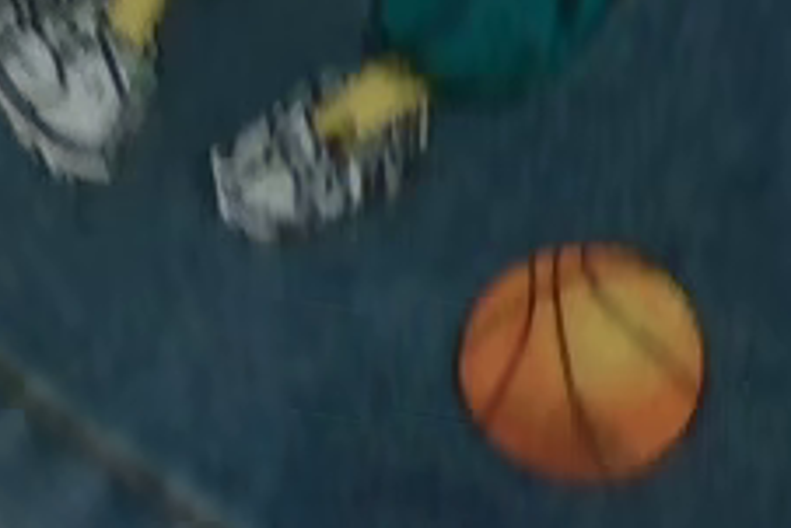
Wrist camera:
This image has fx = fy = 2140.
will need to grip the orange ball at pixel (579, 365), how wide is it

0.028 meters

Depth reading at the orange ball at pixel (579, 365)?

0.246 meters

